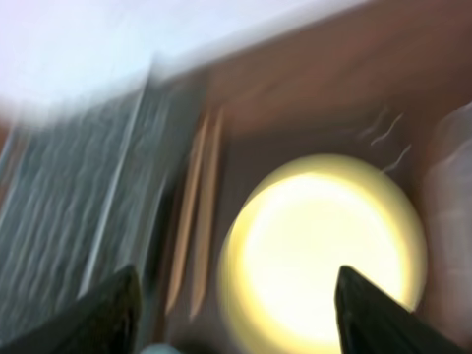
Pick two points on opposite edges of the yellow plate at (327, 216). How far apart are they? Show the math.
Actual span ≈ 19.5 cm
Edges: (221, 254), (425, 254)
Span in the image = 425 - 221 = 204 px
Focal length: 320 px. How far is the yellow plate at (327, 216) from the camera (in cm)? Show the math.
Distance = focal length * actual span / span in the image = 320 * 19.5 / 204 = 30.6 cm
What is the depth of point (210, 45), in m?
0.50
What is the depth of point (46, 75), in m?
0.66
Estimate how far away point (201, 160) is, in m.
0.44
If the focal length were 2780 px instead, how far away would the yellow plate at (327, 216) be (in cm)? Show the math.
Distance = focal length * actual span / span in the image = 2780 * 19.5 / 204 = 265.7 cm
